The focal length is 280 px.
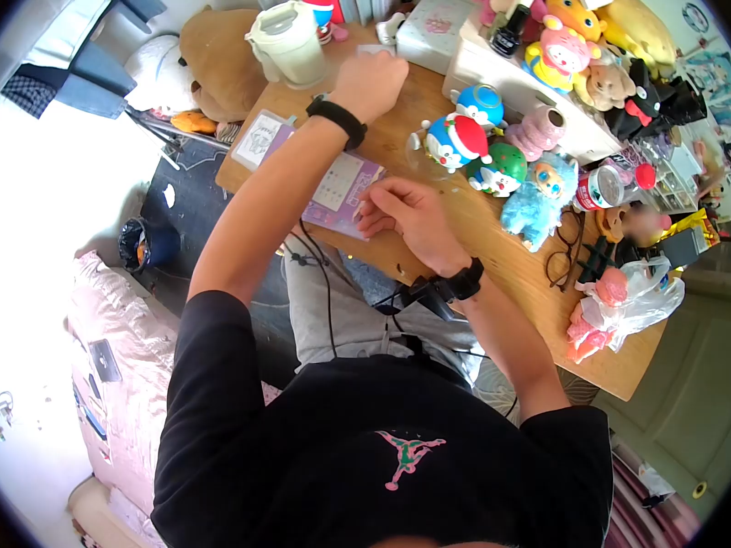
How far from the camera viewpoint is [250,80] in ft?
1.60

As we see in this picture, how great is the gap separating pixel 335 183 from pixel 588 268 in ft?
1.43

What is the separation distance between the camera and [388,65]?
28.0 cm

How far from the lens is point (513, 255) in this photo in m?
0.39

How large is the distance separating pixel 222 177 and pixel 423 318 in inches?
19.27

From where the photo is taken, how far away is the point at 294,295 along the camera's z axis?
2.047 feet

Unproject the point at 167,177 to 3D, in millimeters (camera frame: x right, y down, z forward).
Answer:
(-1040, -495, 1145)

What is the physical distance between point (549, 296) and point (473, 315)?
160 millimetres

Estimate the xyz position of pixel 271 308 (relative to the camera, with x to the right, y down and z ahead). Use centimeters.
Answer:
(-43.6, 16.3, 125.1)

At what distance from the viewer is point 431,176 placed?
1.295 feet

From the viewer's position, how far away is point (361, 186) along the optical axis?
1.210 feet

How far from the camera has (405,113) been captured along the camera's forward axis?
15.34 inches

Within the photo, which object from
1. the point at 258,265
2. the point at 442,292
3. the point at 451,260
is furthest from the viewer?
the point at 442,292

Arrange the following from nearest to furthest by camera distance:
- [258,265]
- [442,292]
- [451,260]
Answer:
1. [258,265]
2. [451,260]
3. [442,292]

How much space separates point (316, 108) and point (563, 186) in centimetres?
34.1

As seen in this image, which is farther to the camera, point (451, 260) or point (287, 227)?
point (451, 260)

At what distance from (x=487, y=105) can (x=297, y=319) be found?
54.8 centimetres

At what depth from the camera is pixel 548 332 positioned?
40.1cm

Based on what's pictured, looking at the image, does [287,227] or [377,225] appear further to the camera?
[377,225]

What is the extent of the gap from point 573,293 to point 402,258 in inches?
11.99

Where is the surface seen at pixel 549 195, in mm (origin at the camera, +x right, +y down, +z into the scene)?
(264, -110, 329)

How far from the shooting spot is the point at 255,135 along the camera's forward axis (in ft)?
1.34
